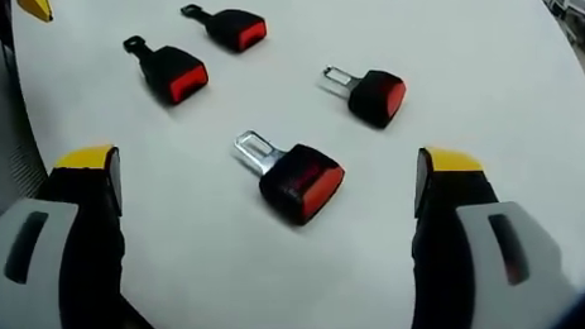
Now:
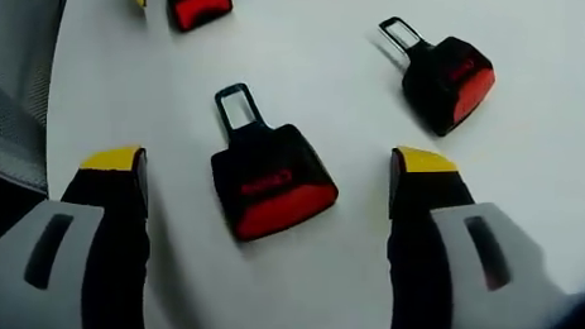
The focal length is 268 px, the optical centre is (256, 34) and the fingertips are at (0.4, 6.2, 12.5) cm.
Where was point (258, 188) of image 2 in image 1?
[302, 182]
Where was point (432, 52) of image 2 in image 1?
[362, 81]
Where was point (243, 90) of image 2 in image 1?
[252, 134]
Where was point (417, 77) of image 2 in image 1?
[357, 99]
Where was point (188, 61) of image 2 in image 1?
[189, 128]
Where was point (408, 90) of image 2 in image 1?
[354, 108]
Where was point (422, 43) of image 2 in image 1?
[354, 79]
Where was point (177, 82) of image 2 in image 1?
[189, 146]
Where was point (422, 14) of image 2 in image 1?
[345, 59]
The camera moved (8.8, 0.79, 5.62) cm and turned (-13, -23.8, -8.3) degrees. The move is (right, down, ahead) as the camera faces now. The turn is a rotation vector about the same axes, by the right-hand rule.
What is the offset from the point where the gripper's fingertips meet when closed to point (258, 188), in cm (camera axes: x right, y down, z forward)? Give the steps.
Match in image 1: (302, 182)
Lens distortion: large, but it has little effect on this depth
Corrected for the turn = (302, 182) rotated by (13, 23.8, 8.3) degrees = (401, 139)
Parallax in x = 401 - 258 = 143 px
Pixels from centre = 401 - 256 = 145 px
Depth = (focal length · move right - pixels from centre · move ahead) / parallax = (268 · 8.8 - 145 · 5.62) / 143 = (2358.4 - 814.9) / 143 = 1543.5 / 143 = 10.8 cm
Right of the camera ≈ 0.1 cm
Down from the camera ≈ 7.1 cm
Offset = (right, down, depth) - fingertips = (0.1, 7.1, 10.8) - (0.4, 6.2, 12.5) = (-0.3, 0.9, -1.7) cm
Between the fingers? yes
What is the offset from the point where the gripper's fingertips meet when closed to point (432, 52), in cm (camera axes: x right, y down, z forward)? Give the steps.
Match in image 1: (362, 81)
Lens distortion: too large to triangulate
Estimated depth ≈ 13.9 cm
Right of the camera ≈ 10.9 cm
Down from the camera ≈ 1.1 cm
Offset = (right, down, depth) - fingertips = (10.9, 1.1, 13.9) - (0.4, 6.2, 12.5) = (10.5, -5.1, 1.4) cm
Between the fingers? no
